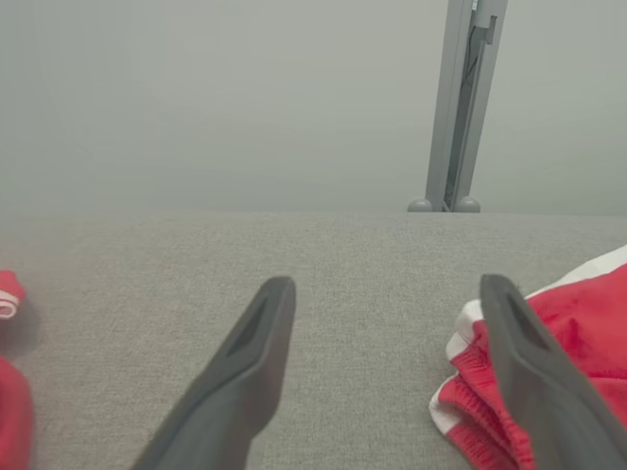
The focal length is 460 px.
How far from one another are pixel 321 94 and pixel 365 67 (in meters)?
0.069

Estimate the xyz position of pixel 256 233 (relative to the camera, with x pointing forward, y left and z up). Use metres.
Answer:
(0.394, 0.044, 0.002)

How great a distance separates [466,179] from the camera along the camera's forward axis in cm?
69.4

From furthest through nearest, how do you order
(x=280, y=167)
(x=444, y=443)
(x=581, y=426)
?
(x=280, y=167) > (x=444, y=443) > (x=581, y=426)

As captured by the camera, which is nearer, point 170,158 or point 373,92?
point 373,92

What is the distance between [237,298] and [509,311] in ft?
0.792

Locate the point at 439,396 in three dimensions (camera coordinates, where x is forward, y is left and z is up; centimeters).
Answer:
(20.8, -5.8, -7.6)

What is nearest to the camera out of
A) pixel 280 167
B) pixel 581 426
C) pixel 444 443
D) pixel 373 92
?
pixel 581 426

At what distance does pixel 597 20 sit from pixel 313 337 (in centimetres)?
57.2

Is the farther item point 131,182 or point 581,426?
point 131,182

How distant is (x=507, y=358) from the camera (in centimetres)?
7.8

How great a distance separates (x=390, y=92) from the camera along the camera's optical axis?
2.055 feet

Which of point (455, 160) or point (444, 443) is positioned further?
point (455, 160)

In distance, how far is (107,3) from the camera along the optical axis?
0.606 metres

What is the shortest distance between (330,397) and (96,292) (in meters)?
0.180

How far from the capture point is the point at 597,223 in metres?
0.398

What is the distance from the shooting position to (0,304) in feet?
0.880

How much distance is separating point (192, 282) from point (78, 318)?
68 mm

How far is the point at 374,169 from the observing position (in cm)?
68.9

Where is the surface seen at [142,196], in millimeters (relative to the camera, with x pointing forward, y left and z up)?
(744, 248, 57)

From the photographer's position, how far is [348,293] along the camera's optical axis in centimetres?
30.9

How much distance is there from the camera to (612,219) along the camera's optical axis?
40.7 cm

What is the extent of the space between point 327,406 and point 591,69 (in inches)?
23.64
